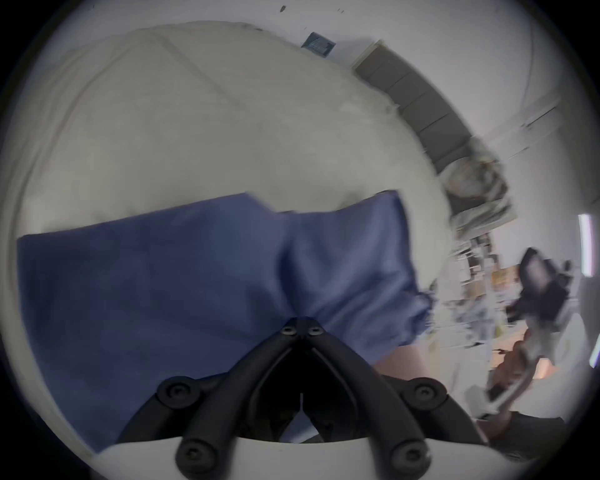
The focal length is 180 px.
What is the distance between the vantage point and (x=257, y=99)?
0.617 feet

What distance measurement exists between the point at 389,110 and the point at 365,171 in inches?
24.74

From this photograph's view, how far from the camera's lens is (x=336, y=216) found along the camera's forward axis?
0.172 meters

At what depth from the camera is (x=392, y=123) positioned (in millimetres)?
533

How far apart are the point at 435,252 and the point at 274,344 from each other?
50.1 centimetres

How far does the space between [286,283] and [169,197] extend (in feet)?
0.371

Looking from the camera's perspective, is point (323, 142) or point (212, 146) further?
point (323, 142)

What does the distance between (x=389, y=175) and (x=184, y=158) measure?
0.383m

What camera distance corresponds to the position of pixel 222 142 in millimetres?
145

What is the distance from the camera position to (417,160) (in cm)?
53.3

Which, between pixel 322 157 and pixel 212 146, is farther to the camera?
pixel 322 157

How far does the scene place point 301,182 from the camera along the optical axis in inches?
7.35

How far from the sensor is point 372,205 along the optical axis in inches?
7.27

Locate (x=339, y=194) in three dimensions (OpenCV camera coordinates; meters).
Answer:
(0.049, -0.058, 0.218)

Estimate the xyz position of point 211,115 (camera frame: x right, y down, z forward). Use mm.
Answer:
(-95, -134, 143)

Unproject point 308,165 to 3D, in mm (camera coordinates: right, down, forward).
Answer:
(10, -91, 202)

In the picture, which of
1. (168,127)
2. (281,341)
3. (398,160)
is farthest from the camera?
(398,160)

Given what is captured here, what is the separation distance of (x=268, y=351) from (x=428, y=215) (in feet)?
1.783

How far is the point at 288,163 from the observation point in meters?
0.184

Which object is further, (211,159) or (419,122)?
(419,122)

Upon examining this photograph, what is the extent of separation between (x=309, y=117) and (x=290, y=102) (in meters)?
0.040

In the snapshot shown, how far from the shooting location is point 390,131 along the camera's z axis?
1.561ft

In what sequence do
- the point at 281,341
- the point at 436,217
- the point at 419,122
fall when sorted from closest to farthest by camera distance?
the point at 281,341 → the point at 436,217 → the point at 419,122
